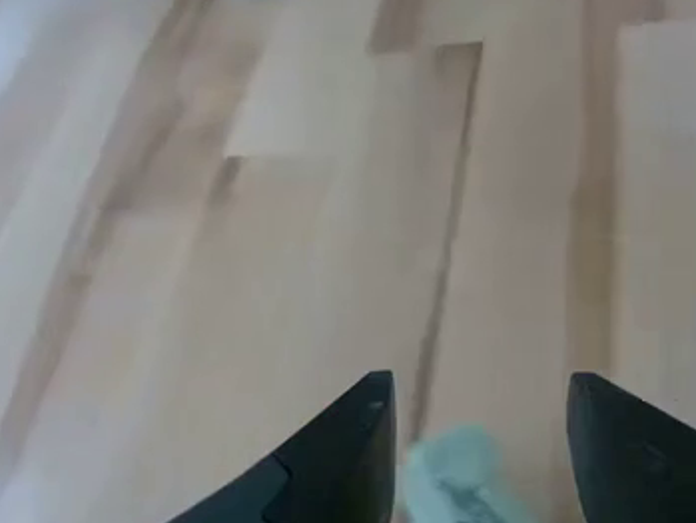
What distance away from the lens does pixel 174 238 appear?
0.217 m

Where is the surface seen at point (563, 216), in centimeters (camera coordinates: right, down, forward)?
(5.8, -1.2, 16.8)

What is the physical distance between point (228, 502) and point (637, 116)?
15.9 cm

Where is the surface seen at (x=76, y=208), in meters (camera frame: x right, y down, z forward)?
(-0.095, -0.019, 0.243)

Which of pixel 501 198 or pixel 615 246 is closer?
pixel 615 246

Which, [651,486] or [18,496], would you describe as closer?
[651,486]

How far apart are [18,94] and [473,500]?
0.265 metres

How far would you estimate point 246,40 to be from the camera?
260 mm

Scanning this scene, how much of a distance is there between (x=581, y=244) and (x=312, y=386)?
0.079 metres

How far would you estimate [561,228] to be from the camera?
0.166 m

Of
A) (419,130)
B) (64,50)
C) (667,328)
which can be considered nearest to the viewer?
(667,328)

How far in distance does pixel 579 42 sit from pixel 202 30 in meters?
0.154

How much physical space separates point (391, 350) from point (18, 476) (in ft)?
0.365

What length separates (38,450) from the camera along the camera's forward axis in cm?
19.1

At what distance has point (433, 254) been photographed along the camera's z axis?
177 mm

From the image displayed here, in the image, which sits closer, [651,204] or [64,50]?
[651,204]

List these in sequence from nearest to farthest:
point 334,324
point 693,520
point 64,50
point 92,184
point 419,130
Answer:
point 693,520, point 334,324, point 419,130, point 92,184, point 64,50

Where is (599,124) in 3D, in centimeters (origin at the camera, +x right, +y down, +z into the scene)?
(7.2, -3.9, 17.9)

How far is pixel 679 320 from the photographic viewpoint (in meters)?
0.142

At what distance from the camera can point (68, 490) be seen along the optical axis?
0.180 metres

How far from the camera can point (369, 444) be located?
7.9 centimetres

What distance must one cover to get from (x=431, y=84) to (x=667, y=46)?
2.87 inches

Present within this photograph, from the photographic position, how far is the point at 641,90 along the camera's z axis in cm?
18.0
